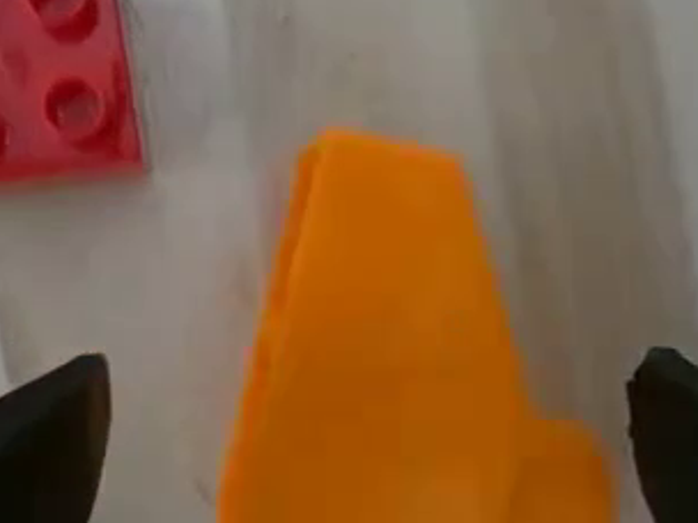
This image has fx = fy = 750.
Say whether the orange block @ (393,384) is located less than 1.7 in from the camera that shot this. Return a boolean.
False
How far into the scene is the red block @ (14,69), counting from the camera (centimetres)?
10.1 cm
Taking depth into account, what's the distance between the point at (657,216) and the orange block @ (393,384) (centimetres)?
6.9 cm
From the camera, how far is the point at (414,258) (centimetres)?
10.0 cm
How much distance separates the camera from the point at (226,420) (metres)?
0.126 m
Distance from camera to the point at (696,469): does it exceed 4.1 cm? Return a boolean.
True
